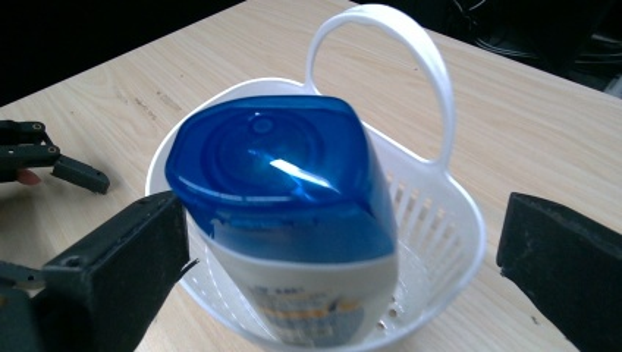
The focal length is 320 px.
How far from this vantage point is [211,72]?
0.385 meters

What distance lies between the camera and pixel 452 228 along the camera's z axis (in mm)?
147

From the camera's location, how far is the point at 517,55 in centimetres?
156.3

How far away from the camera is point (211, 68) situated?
39.1 cm

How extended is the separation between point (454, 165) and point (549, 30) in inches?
56.28

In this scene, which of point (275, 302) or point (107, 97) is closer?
point (275, 302)

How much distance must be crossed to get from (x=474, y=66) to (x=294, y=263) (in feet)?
1.216

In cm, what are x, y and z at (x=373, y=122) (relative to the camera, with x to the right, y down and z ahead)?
(6.2, -5.3, 31.6)

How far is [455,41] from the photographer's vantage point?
15.65 inches

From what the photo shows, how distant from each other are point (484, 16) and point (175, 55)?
1626 mm

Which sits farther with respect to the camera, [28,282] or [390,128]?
[390,128]

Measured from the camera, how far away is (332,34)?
427 mm

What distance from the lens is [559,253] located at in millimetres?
70

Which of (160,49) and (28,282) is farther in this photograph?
(160,49)

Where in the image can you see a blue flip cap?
[275, 165]

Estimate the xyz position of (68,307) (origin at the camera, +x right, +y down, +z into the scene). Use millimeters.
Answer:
(-41, 22, 54)

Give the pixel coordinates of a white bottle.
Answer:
(308, 286)

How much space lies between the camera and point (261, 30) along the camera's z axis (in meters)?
0.443

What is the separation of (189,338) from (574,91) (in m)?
0.418
